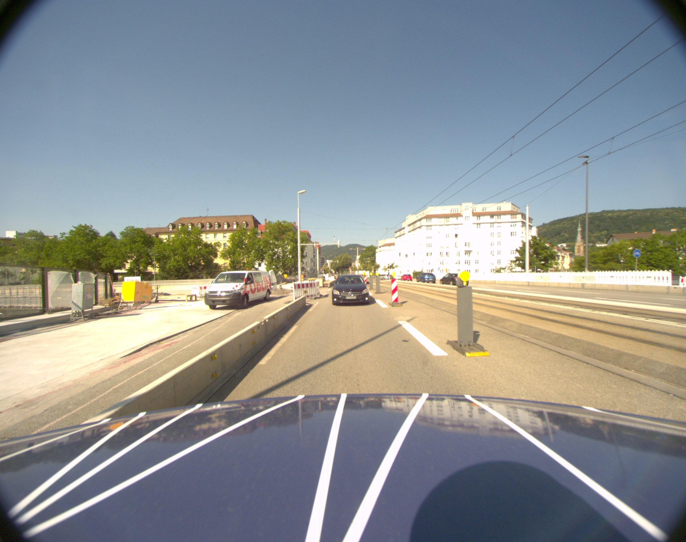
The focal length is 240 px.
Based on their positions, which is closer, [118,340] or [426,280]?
[118,340]

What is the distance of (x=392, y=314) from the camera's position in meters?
9.58

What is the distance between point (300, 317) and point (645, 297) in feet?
64.5

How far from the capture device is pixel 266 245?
2454 inches

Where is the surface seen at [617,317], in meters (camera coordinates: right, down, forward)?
(7.96, 1.28, 7.03)

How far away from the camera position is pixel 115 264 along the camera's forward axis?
64.9 meters

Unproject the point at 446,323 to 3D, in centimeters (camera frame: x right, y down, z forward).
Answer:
(311, 151, 736)

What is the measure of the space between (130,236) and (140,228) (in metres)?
3.68

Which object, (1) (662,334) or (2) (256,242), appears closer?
(1) (662,334)

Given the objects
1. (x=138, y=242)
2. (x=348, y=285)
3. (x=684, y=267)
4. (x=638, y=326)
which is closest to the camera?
(x=638, y=326)

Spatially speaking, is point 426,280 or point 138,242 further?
point 138,242

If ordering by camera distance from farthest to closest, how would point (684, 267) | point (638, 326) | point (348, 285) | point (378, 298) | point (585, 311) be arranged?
1. point (684, 267)
2. point (378, 298)
3. point (348, 285)
4. point (585, 311)
5. point (638, 326)

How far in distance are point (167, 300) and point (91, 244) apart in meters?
73.8

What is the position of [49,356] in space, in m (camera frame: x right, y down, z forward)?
(-6.83, 1.91, 5.59)

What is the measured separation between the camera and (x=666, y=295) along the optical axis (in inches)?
575

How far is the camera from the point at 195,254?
62.1m

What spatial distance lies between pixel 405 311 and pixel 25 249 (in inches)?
4874

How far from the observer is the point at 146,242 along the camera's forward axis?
69.7 meters

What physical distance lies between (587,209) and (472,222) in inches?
2228

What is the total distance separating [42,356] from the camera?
5.55 m

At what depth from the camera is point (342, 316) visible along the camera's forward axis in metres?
9.13

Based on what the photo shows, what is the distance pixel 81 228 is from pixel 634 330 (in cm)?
10092

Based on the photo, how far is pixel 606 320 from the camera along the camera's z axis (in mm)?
6534
